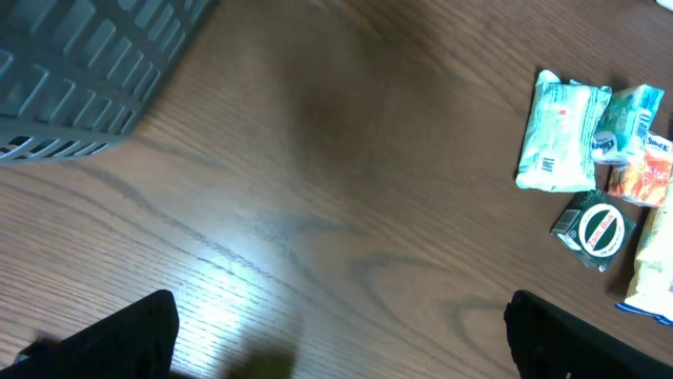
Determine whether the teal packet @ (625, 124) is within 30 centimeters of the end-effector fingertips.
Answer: no
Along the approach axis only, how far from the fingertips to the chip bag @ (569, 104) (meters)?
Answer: 0.271 meters
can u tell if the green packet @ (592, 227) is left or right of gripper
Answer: right
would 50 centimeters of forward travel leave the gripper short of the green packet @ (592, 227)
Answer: no
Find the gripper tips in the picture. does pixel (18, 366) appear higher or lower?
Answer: lower
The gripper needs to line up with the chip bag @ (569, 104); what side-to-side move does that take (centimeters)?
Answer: 23.0 centimeters right
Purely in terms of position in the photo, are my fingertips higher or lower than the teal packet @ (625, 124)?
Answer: lower
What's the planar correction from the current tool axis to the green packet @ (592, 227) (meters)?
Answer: 0.266 meters right and 0.119 meters down
